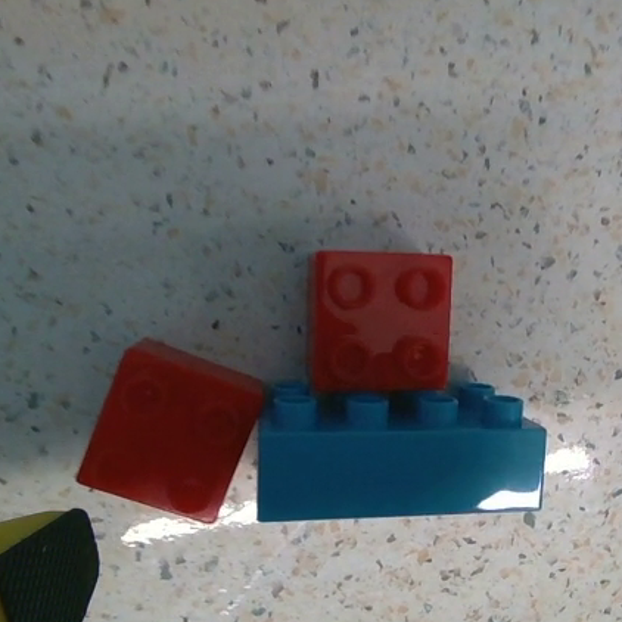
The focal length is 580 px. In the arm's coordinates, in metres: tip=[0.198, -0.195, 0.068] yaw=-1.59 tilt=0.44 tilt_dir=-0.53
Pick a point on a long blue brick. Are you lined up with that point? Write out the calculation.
Long blue brick: at (400, 454)
Going straight down, the gripper lands at: (341, 485)
Offset right in the picture: about 0.013 m
Offset up in the picture: about 0.006 m
Picture right, in the arm's axes = (cos(yaw), sin(yaw)) = (cos(-1.59), sin(-1.59)) = (-0.019, -1.000)
Picture up, in the arm's axes = (-sin(yaw), cos(yaw)) = (1.000, -0.019)
Move = offset right * picture right + offset up * picture up = 0.013 * (-0.019, -1.000) + 0.006 * (1.000, -0.019) = (0.006, -0.013) m
Goal = tip + move = (0.198, -0.195) + (0.006, -0.013) = (0.204, -0.208) m
Distance to move = sqrt(0.006^2 + (-0.013)^2) = 0.014 m
Lined up (within 0.02 m)? 0.014 < 0.02, so yes
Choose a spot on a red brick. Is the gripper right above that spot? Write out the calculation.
Red brick: at (382, 319)
Going straight down, the gripper lands at: (341, 485)
Offset right in the picture: about 0.011 m
Offset up in the picture: about 0.034 m
Picture right, in the arm's axes = (cos(yaw), sin(yaw)) = (cos(-1.59), sin(-1.59)) = (-0.019, -1.000)
Picture up, in the arm's axes = (-sin(yaw), cos(yaw)) = (1.000, -0.019)
Move = offset right * picture right + offset up * picture up = 0.011 * (-0.019, -1.000) + 0.034 * (1.000, -0.019) = (0.034, -0.012) m
Goal = tip + move = (0.198, -0.195) + (0.034, -0.012) = (0.232, -0.207) m
Distance to move = sqrt(0.034^2 + (-0.012)^2) = 0.036 m
Lined up (within 0.02 m)? 0.036 >= 0.02, so no
